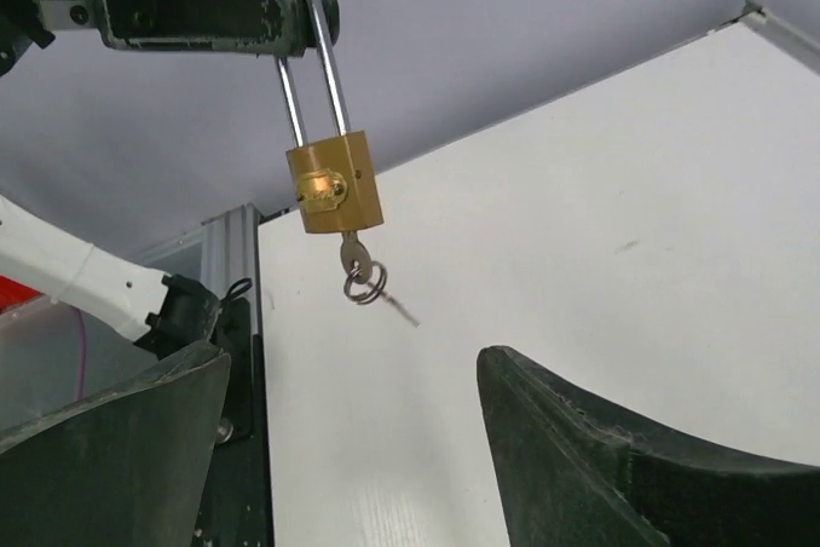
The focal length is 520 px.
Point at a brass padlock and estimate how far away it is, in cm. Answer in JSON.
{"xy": [329, 163], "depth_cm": 13.9}
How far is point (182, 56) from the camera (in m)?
0.631
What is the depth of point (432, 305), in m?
0.589
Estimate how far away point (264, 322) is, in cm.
67.4
